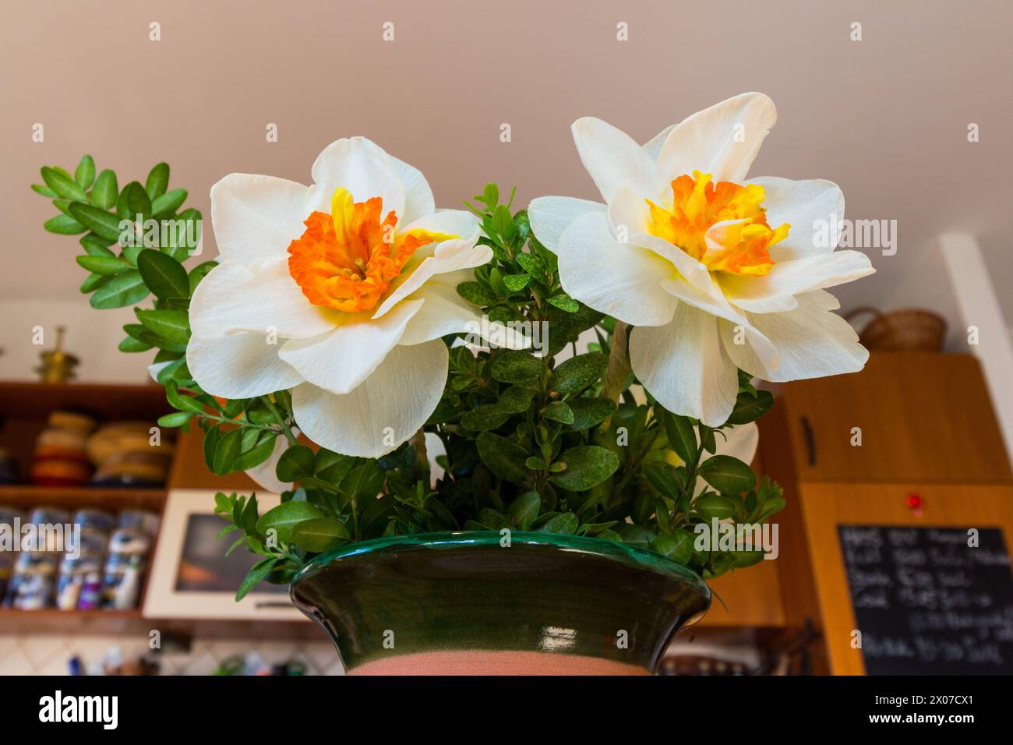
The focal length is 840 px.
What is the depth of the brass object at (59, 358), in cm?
331.4
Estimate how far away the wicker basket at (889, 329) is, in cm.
310.5
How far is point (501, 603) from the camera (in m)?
0.330
